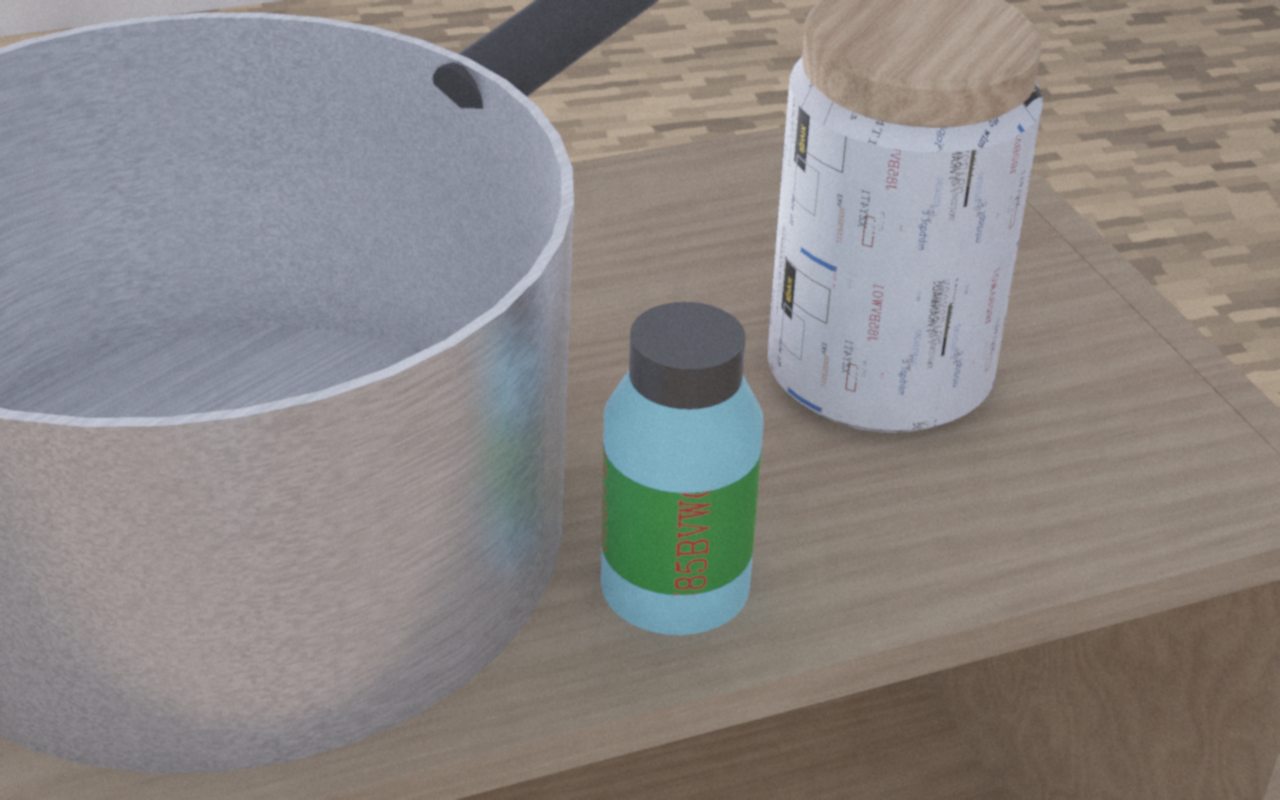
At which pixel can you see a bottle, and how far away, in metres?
(680, 473), 0.496 metres

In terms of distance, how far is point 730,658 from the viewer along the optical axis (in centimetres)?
52.5

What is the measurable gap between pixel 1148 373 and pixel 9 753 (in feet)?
1.23

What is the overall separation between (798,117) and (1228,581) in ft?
0.61

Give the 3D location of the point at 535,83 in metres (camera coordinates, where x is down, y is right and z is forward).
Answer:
(-0.094, -0.031, 0.565)

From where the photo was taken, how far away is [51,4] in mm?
3411

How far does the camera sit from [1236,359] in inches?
107.50

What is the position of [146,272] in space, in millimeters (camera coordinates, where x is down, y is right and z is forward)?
(-41, -158, 613)

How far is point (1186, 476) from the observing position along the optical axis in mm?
592

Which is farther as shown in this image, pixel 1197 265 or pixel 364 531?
pixel 1197 265

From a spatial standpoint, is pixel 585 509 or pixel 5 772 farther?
pixel 585 509

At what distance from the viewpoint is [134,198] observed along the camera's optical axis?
597 millimetres

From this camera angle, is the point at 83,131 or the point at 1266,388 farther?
the point at 1266,388

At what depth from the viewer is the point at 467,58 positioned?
55.4 centimetres

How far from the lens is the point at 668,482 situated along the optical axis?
1.636 ft

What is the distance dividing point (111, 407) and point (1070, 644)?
1.251 feet

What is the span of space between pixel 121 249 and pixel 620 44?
291.0 cm

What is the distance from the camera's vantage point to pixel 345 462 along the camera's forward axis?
0.44 metres
